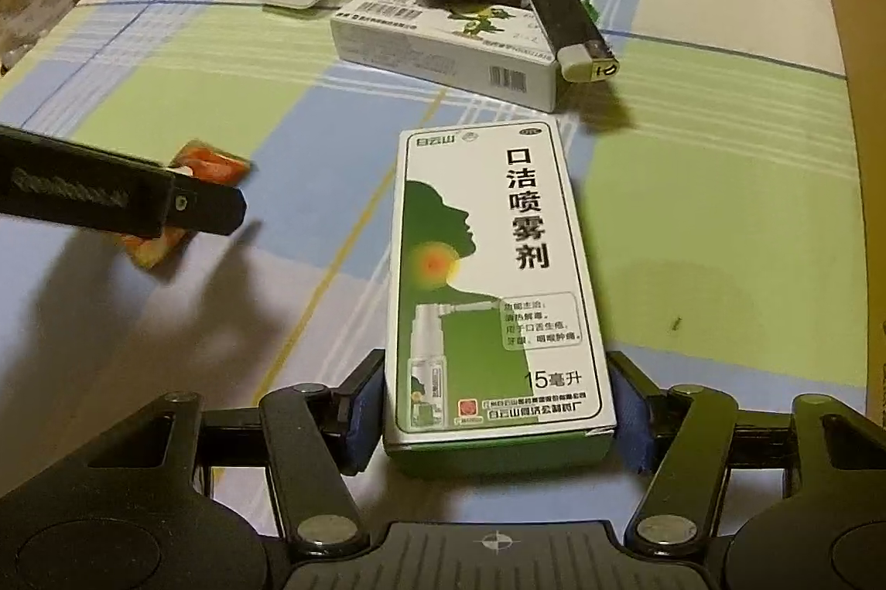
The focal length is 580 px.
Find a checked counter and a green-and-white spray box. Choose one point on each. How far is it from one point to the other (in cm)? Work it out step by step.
Checked counter: pixel (713, 183), depth ≈ 21.7 cm
Green-and-white spray box: pixel (494, 283), depth ≈ 14.1 cm
Offset across the image ≈ 9.1 cm
Depth offset = 21.7 - 14.1 = 7.6 cm
Straight-line distance = √(offset across the image² + depth offset²) = √(9.1² + 7.6²) = 11.9 cm
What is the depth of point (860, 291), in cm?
17.9
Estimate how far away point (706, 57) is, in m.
0.269
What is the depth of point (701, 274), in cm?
19.1
